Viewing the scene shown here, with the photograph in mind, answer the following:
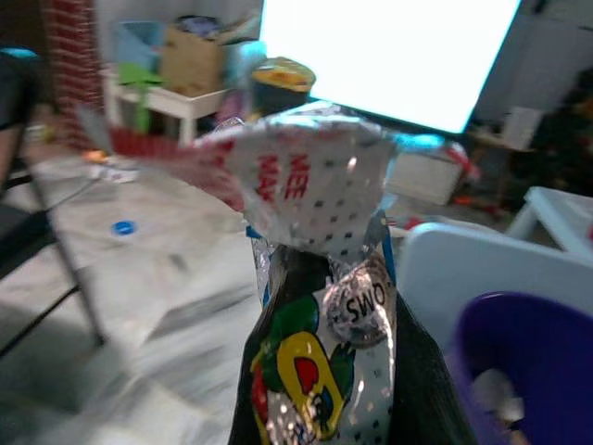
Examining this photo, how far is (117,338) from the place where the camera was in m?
1.015

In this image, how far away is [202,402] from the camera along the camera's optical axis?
91.1cm

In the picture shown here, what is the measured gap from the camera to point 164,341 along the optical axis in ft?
3.403

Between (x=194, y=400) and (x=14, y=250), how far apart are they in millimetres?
521

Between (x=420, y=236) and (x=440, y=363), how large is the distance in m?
0.488

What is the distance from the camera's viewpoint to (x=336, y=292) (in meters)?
0.061

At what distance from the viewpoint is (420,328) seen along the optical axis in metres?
0.066

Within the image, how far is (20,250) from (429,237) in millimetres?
800

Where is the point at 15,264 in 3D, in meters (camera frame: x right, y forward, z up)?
(-0.578, 0.765, -0.092)

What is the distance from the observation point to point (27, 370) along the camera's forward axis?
901 mm

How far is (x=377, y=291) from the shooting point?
0.197 feet

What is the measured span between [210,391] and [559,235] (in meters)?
1.031

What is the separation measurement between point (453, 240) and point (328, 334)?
510 mm

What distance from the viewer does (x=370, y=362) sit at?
0.057m

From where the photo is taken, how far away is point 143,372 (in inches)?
37.39

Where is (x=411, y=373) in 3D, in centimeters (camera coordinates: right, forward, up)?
(1.8, 5.9, -2.4)

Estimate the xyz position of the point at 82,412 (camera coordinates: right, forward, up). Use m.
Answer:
(-0.489, 0.849, -0.437)

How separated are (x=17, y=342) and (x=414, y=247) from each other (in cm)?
80.6
